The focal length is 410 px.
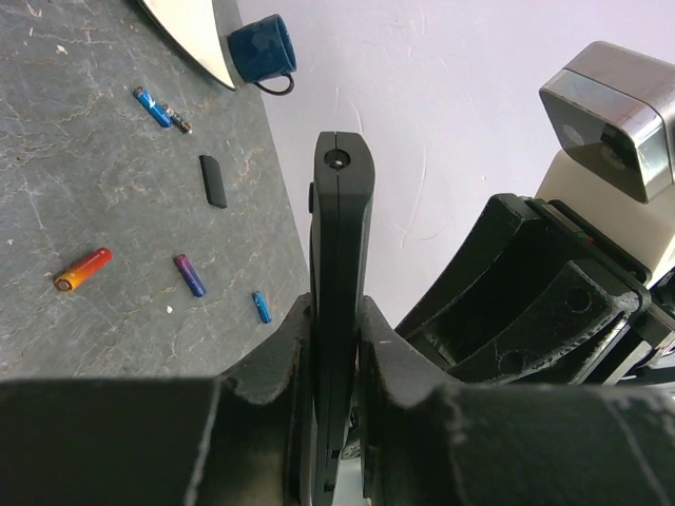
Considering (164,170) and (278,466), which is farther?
(164,170)

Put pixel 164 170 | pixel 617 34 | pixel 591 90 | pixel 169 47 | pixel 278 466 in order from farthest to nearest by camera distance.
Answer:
pixel 617 34
pixel 169 47
pixel 164 170
pixel 591 90
pixel 278 466

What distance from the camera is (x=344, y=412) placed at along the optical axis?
0.126 m

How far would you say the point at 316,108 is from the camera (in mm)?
798

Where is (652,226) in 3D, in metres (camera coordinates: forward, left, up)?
(0.138, -0.104, 0.009)

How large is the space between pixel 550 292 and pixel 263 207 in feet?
1.730

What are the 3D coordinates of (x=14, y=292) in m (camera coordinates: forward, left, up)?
(0.212, 0.171, -0.020)

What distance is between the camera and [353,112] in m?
0.793

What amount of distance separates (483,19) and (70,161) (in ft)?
2.439

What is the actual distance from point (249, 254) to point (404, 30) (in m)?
0.535

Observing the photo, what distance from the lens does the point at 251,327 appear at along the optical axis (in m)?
0.484

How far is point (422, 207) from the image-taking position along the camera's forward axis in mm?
803

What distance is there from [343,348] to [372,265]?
2.358 ft

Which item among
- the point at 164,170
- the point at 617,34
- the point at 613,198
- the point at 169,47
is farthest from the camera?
the point at 617,34

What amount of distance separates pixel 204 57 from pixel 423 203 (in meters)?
0.465

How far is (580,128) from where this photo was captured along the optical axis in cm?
13.7

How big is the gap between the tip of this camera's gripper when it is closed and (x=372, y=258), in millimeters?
677

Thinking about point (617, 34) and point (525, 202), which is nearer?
point (525, 202)

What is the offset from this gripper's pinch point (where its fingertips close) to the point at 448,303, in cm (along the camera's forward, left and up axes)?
(2.7, -4.7, -0.1)

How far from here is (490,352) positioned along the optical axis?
156 millimetres

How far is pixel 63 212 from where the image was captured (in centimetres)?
25.4

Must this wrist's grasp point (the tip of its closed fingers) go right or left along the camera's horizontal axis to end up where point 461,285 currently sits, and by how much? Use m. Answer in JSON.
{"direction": "right", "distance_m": 0.052}

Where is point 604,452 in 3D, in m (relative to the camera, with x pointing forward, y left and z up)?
(0.030, -0.019, -0.014)

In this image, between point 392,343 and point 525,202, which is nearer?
point 392,343

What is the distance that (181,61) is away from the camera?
0.472 metres

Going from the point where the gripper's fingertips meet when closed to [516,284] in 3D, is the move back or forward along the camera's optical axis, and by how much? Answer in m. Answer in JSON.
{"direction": "forward", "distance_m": 0.025}

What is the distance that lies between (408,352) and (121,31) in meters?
0.410
